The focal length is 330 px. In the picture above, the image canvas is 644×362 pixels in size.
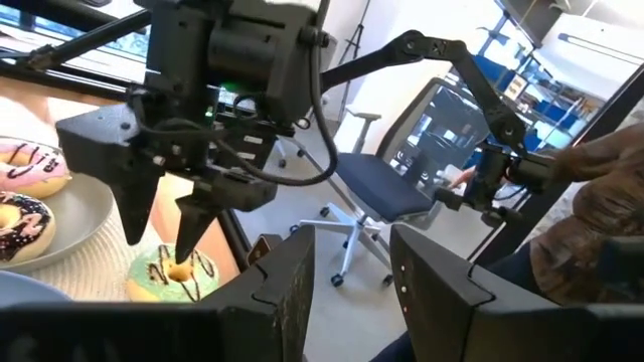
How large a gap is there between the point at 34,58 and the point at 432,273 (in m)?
0.63

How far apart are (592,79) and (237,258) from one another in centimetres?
386.4

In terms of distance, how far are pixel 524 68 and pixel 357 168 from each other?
275.8 cm

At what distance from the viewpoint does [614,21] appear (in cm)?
290.6

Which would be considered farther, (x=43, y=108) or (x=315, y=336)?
(x=315, y=336)

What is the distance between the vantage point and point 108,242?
325mm

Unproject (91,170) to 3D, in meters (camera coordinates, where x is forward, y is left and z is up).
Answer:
(0.210, 0.153, 0.009)

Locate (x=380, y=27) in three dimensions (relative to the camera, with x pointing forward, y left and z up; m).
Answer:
(2.955, -0.510, 1.431)

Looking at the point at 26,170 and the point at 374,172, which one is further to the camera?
the point at 374,172

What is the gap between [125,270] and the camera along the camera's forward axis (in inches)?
12.17

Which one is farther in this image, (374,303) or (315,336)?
(374,303)

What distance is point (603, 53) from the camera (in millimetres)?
2959

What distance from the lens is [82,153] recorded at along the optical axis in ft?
0.68

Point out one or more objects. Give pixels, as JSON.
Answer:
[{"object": "person", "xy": [604, 202]}]

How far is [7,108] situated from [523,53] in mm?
3890

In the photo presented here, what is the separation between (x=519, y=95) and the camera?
3147mm

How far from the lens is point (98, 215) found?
1.100 ft

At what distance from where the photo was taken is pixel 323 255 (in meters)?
1.69
